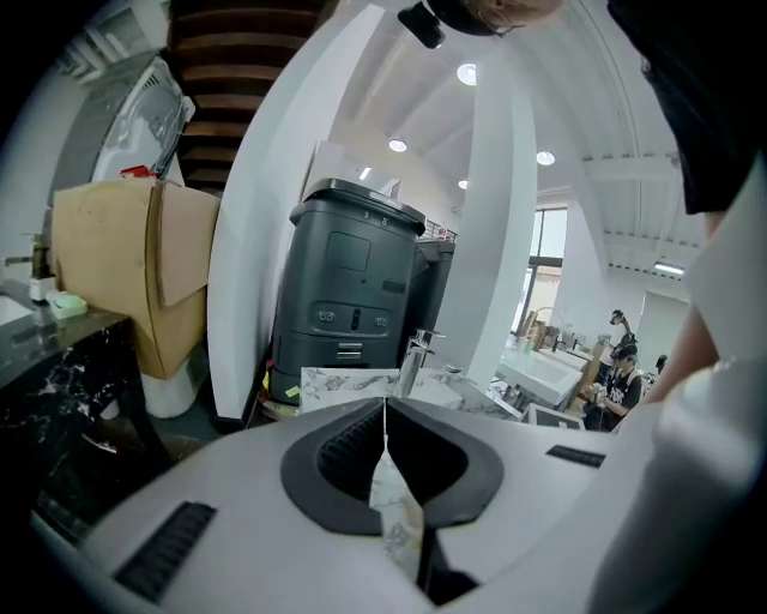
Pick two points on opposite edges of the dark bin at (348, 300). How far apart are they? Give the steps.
Real size ≈ 53.7 cm
Edge pixels: (280, 286), (408, 305)
Apparent size = √((408 - 280)² + (305 - 286)²) = 129 px
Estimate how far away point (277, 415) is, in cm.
64.0
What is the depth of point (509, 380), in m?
0.669
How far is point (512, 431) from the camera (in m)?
0.056
